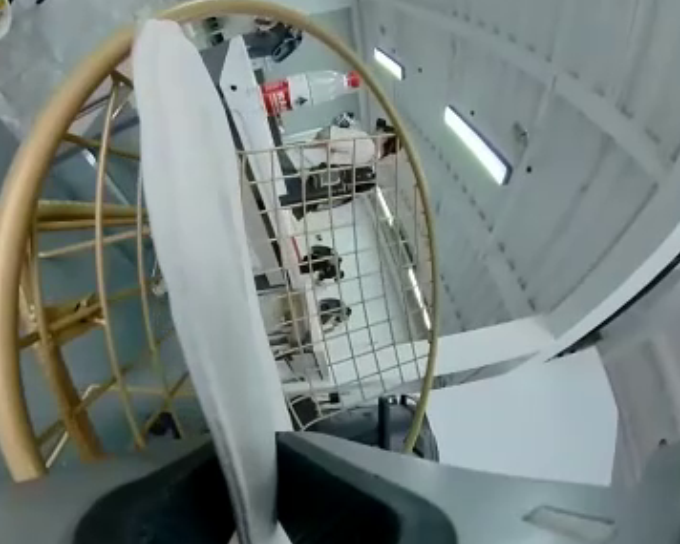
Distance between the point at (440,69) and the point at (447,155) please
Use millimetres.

approximately 1051 millimetres

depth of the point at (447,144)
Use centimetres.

approximately 367.2 centimetres

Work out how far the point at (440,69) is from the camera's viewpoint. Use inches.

approximately 126.9 inches

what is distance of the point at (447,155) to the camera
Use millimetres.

approximately 3749 millimetres

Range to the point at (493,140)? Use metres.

approximately 2.767 metres

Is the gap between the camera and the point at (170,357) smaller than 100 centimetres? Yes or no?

yes

